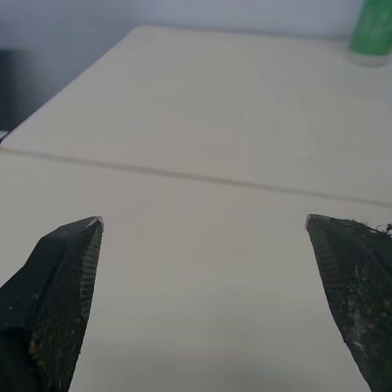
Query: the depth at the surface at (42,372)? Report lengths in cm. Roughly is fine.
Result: Depth: 6 centimetres.
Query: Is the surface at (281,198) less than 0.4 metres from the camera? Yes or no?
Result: yes
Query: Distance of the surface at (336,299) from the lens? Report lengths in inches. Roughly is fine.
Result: About 3 inches.
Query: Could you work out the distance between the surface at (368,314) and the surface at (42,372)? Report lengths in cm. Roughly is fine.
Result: Just about 7 centimetres.
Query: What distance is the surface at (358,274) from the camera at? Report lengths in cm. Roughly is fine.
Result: Depth: 8 centimetres.
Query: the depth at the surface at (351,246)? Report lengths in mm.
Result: Its depth is about 79 millimetres.
